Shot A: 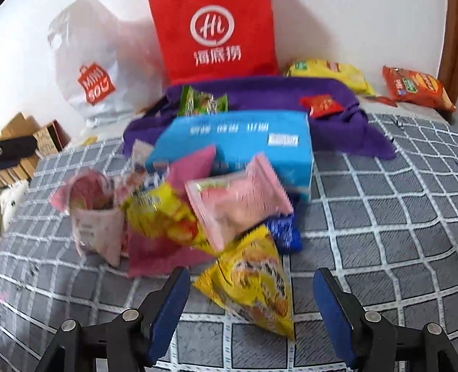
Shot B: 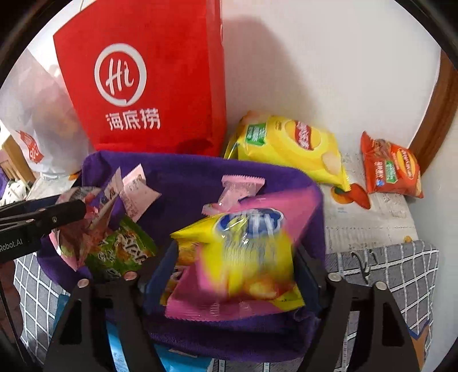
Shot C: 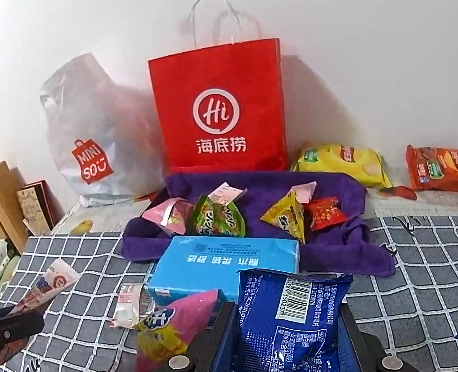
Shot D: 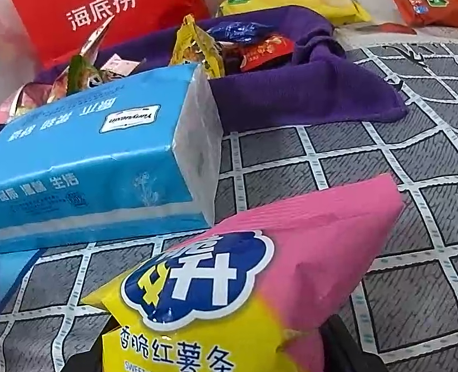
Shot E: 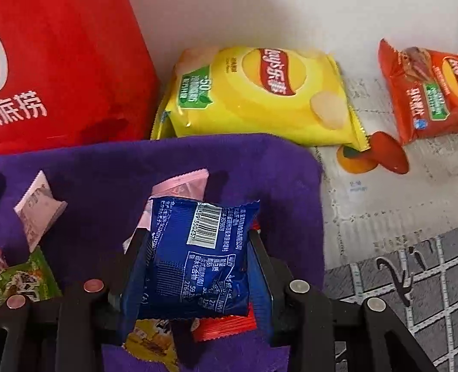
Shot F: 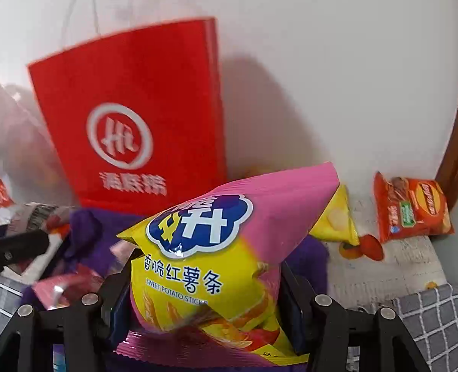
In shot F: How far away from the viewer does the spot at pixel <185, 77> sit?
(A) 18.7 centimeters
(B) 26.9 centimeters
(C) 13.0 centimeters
A
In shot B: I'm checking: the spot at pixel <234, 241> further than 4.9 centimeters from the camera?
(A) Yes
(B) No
A
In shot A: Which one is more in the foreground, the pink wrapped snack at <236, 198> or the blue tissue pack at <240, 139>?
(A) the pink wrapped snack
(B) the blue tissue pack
A
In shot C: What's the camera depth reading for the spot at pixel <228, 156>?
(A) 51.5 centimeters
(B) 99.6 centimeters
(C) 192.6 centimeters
A
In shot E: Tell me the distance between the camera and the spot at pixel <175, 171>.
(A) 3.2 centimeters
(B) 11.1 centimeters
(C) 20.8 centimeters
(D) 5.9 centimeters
C
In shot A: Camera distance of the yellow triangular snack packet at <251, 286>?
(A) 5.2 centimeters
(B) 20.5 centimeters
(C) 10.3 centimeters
C
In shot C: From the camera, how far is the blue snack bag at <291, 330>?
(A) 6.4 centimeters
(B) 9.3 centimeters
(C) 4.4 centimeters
B
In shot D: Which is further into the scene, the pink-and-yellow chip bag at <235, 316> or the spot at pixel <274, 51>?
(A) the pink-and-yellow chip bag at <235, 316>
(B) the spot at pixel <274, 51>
B
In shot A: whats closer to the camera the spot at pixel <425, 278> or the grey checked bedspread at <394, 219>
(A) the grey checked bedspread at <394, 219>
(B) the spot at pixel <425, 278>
B
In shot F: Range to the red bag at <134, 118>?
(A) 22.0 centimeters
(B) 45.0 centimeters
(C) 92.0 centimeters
A
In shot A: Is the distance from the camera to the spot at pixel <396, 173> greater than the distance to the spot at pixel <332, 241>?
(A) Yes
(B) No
A
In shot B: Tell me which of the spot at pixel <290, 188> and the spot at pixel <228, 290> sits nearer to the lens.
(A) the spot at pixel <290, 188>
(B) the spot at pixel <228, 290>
B
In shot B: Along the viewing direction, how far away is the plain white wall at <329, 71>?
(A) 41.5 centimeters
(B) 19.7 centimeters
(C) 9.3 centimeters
B
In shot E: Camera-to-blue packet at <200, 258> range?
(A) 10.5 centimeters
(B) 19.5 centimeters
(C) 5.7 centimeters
A
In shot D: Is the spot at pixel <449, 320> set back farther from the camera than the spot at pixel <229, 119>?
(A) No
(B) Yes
A
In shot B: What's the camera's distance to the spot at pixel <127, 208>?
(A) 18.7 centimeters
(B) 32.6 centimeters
A
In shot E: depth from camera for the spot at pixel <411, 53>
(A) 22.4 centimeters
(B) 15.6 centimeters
A
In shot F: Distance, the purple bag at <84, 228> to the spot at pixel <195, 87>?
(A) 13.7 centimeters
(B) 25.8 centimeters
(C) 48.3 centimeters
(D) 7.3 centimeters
B
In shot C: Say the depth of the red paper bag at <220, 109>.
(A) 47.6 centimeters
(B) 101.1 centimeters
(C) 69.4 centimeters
A
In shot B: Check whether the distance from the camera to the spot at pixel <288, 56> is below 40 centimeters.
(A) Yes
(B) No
A
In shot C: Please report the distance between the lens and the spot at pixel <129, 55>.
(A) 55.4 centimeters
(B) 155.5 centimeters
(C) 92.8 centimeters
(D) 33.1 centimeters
A
